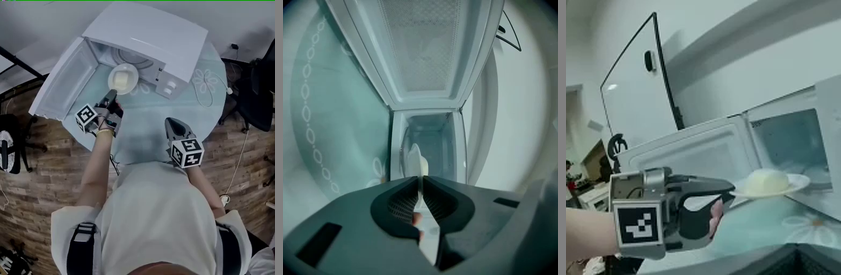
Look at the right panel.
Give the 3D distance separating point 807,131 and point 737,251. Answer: Best guess: 43.8 centimetres.
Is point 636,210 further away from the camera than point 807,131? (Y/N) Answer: N.
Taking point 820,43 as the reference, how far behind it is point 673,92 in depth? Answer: Roughly 92.0 centimetres farther from the camera.
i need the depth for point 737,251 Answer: Roughly 34.1 centimetres from the viewpoint.
